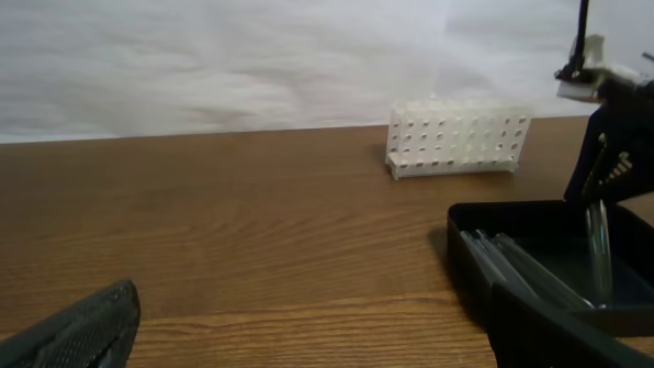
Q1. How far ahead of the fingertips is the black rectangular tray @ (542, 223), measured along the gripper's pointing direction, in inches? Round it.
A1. About 10in, forward only.

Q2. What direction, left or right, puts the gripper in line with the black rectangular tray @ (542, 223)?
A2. The black rectangular tray @ (542, 223)? right.

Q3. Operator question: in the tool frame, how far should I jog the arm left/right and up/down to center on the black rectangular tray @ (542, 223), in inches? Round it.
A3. It's 9in to the right and 5in down.

